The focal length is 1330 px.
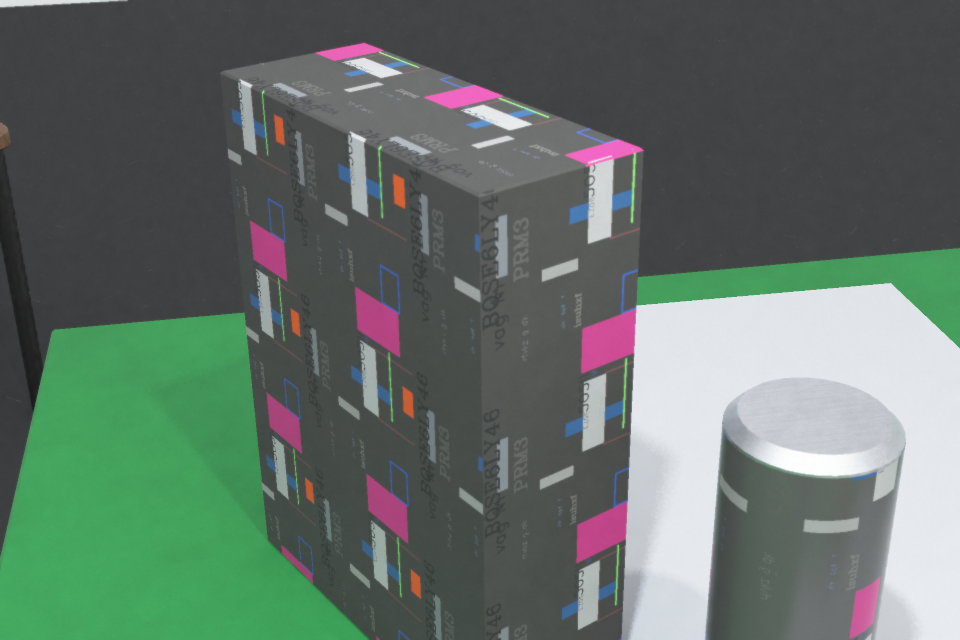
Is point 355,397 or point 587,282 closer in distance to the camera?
point 587,282

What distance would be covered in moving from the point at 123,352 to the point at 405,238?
365mm

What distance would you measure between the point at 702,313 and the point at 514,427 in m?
0.370

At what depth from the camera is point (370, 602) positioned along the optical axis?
49.7 cm

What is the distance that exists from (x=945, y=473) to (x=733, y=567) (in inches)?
9.62

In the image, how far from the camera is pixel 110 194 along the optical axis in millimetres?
2943

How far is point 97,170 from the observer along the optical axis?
121.31 inches

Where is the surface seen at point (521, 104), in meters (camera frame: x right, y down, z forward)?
(0.014, -0.070, 0.435)

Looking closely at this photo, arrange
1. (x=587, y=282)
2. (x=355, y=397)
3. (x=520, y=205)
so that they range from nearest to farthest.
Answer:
(x=520, y=205)
(x=587, y=282)
(x=355, y=397)

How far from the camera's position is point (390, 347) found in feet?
1.406

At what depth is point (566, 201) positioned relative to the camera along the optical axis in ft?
1.260

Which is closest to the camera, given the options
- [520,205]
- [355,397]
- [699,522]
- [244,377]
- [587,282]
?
[520,205]

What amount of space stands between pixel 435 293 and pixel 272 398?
14.5 centimetres

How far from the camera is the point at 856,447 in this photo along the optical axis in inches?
14.84

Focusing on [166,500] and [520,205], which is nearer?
[520,205]

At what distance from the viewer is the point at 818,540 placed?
1.252ft

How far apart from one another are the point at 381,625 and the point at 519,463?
119 mm

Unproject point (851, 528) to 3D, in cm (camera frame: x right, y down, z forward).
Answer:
(10.6, 6.0, 38.1)

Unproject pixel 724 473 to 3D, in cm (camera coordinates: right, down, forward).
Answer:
(7.3, 4.6, 39.7)

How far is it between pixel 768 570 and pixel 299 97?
21.4 cm

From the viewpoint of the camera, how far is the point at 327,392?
0.476 m

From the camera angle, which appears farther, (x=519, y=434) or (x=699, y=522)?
(x=699, y=522)

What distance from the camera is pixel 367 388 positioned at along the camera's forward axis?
45.0 cm
